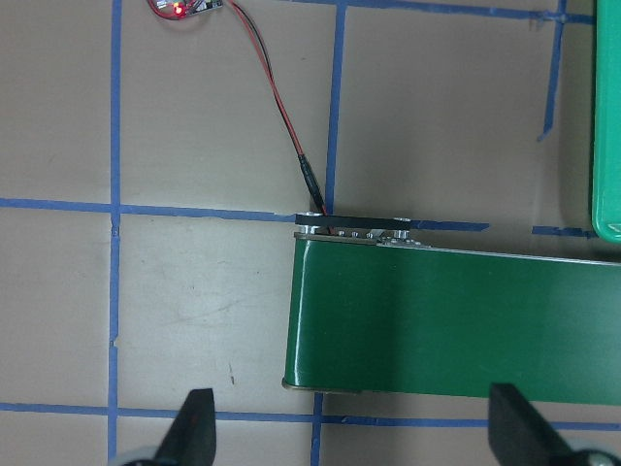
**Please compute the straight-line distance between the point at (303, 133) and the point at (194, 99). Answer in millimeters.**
125 millimetres

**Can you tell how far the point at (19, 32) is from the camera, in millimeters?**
480 millimetres

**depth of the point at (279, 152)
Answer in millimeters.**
503 millimetres

